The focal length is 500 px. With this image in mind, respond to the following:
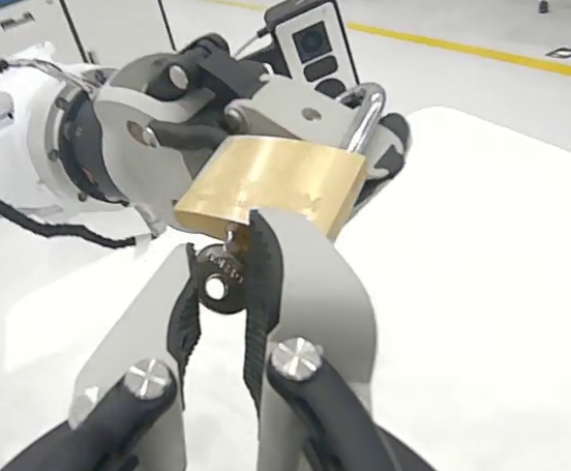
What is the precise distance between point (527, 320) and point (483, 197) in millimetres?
159

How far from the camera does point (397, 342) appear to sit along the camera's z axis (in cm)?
38.7

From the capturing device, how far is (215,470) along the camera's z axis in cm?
32.6

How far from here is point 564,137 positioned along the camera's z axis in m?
1.952

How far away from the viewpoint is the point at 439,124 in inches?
24.83

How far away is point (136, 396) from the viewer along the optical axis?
0.079 metres

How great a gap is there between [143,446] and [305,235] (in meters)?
0.053

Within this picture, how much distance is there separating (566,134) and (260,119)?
2089 millimetres

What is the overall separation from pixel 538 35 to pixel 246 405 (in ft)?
9.880

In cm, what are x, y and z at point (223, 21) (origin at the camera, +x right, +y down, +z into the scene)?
(-48.2, -181.7, 413.3)

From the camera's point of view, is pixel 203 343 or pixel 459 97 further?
pixel 459 97

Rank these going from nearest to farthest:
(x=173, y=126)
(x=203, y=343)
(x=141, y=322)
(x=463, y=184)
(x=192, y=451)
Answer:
1. (x=141, y=322)
2. (x=173, y=126)
3. (x=192, y=451)
4. (x=203, y=343)
5. (x=463, y=184)

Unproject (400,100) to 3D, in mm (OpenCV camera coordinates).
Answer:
(572, -659, 2517)

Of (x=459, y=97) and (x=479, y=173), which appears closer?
(x=479, y=173)

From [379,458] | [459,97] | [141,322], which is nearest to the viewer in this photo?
[379,458]

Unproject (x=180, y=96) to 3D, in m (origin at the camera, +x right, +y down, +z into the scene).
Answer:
(-0.041, -0.058, 0.200)

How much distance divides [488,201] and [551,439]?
24.7 centimetres

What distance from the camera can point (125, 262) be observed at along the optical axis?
549 mm

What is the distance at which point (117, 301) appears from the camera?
494 mm

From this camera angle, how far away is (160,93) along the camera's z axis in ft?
0.648

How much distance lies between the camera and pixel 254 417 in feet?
1.166

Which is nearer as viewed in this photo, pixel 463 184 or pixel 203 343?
pixel 203 343

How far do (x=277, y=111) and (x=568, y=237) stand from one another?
0.338 metres
